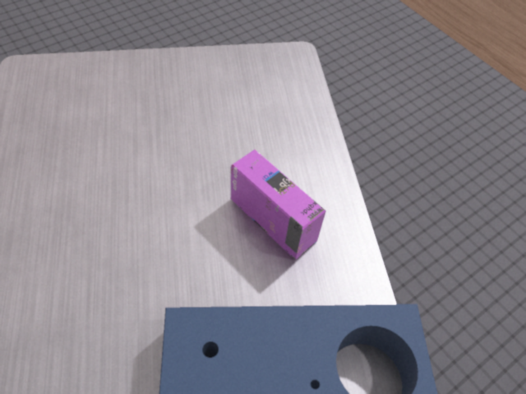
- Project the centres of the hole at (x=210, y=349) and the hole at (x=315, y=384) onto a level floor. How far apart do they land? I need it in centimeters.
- roughly 5 centimetres
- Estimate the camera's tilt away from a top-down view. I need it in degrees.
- roughly 35 deg
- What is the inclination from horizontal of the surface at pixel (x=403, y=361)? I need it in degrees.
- roughly 90 deg
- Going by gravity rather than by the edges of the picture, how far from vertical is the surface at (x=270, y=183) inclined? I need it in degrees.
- roughly 90 deg
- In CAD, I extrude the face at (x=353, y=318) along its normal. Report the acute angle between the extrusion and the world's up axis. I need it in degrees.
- roughly 0 deg
